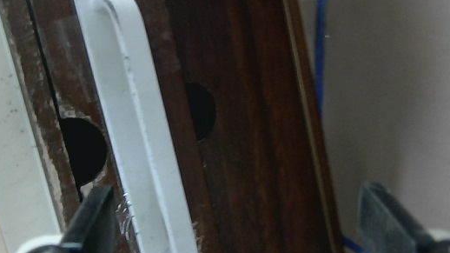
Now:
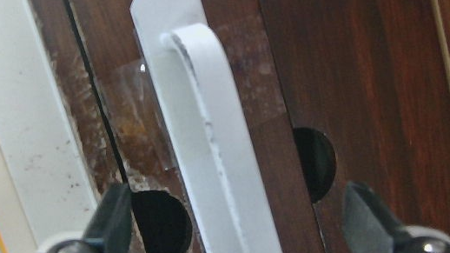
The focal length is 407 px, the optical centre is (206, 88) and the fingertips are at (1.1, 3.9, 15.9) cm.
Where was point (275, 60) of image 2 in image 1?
[174, 30]
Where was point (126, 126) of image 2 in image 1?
[60, 65]
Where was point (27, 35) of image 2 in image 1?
out of view
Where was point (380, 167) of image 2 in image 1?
[248, 119]
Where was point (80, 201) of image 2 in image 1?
[17, 123]
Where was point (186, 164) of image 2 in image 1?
[105, 98]
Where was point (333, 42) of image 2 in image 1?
[215, 23]
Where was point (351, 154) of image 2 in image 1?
[227, 107]
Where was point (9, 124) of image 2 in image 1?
out of view
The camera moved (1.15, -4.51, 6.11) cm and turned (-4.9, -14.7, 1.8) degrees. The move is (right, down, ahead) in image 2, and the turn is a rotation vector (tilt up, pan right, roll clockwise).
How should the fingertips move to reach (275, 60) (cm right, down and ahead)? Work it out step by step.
Same point in image 1: (174, 30)
Lens distortion: small
With the camera's turn undone = (174, 30) rotated by (4.9, 14.7, -1.8) degrees = (277, -8)
Shift in y = -8 − 60 = -68 px
Pixels from centre = -8 − 88 = -96 px
Depth = (focal length × move down − pixels from centre × move ahead) ÷ shift = (407 × (-4.51) − (-96) × 6.11) ÷ (-68) = (-1835.57 − (-586.56)) ÷ (-68) = -1249.01 ÷ (-68) = 18.4 cm
Right of the camera = (x − centre x) × depth ÷ focal length = (275 − 206) × 18.4 ÷ 407 = 3.1 cm
Down from the camera = (y − centre y) × depth ÷ focal length = (60 − 88) × 18.4 ÷ 407 = -1.3 cm
From the fingertips = (right, down, depth) − fingertips = (3.1, -1.3, 18.4) − (1.1, 3.9, 15.9) = (2.0, -5.2, 2.5) cm
Is that point where the fingertips would close? no
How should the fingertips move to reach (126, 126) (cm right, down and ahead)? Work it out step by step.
Same point in image 1: (60, 65)
Lens distortion: small
With the camera's turn undone = (60, 65) rotated by (4.9, 14.7, -1.8) degrees = (168, 35)
Shift in y = 35 − 126 = -91 px
Pixels from centre = 35 − 88 = -53 px
Depth = (focal length × move down − pixels from centre × move ahead) ÷ shift = (407 × (-4.51) − (-53) × 6.11) ÷ (-91) = (-1835.57 − (-323.83)) ÷ (-91) = -1511.74 ÷ (-91) = 16.6 cm
Right of the camera = (x − centre x) × depth ÷ focal length = (126 − 206) × 16.6 ÷ 407 = -3.3 cm
Down from the camera = (y − centre y) × depth ÷ focal length = (126 − 88) × 16.6 ÷ 407 = 1.5 cm
From the fingertips = (right, down, depth) − fingertips = (-3.3, 1.5, 16.6) − (1.1, 3.9, 15.9) = (-4.4, -2.4, 0.7) cm
Is that point where the fingertips would close? no
